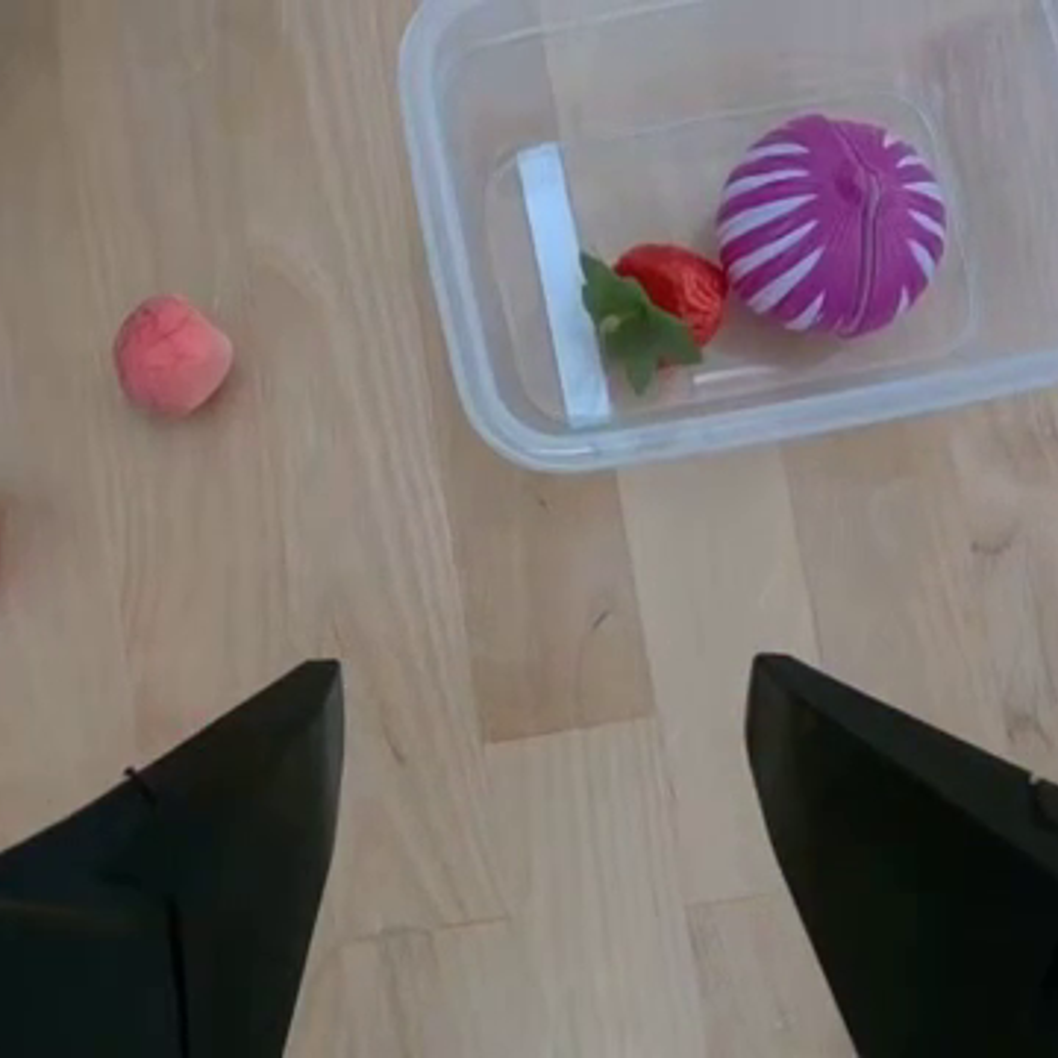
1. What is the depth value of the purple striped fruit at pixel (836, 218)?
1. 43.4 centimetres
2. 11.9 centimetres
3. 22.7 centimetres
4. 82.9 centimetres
3
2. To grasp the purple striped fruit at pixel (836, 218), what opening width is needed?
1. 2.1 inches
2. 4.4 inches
1
